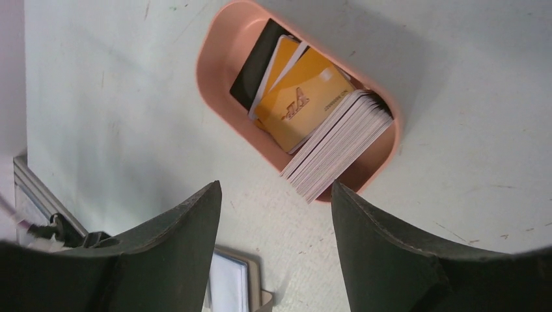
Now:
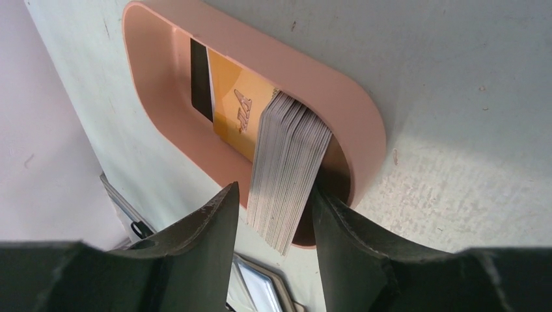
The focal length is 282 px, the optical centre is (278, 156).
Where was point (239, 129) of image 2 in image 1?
[282, 116]
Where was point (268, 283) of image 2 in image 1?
[243, 269]
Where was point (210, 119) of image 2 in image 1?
[246, 107]
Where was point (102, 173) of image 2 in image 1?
[22, 154]
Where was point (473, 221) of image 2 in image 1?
[441, 194]
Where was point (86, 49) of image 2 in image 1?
[100, 21]
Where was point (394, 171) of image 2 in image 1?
[397, 160]
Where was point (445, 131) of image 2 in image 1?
[436, 134]
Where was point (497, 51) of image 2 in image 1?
[472, 93]
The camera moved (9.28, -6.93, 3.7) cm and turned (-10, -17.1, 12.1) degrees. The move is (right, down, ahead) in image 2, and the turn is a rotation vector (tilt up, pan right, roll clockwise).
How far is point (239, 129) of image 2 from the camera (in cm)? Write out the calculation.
Same point in image 1: (282, 116)
Lens distortion: small
With the camera's turn undone = (282, 116) rotated by (10, 17.1, -12.1) degrees = (356, 51)
Parallax in x = 356 − 239 = 117 px
Pixels from centre = 356 − 278 = 78 px
Depth = (focal length × move right − pixels from centre × move ahead) ÷ parallax = (282 × 9.28 − 78 × 3.7) ÷ 117 = (2616.96 − 288.6) ÷ 117 = 2328.36 ÷ 117 = 19.9 cm
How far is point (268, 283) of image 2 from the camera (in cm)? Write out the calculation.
Same point in image 1: (243, 269)
Lens distortion: small
With the camera's turn undone = (243, 269) rotated by (10, 17.1, -12.1) degrees = (346, 212)
Parallax in x = 346 − 268 = 78 px
Pixels from centre = 346 − 278 = 68 px
Depth = (focal length × move right − pixels from centre × move ahead) ÷ parallax = (282 × 9.28 − 68 × 3.7) ÷ 78 = (2616.96 − 251.6) ÷ 78 = 2365.36 ÷ 78 = 30.3 cm
